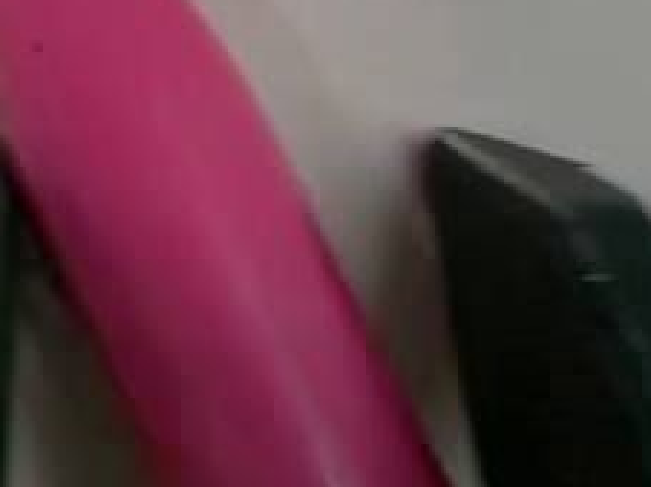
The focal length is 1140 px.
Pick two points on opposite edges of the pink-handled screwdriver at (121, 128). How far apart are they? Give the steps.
Real span ≈ 2.1 cm
Opposite edges: (18, 176), (238, 75)
Apparent span = √((238 − 18)² + (176 − 75)²) = 242 px
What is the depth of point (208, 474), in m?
0.082
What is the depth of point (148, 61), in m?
0.093
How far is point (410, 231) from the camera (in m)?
0.095
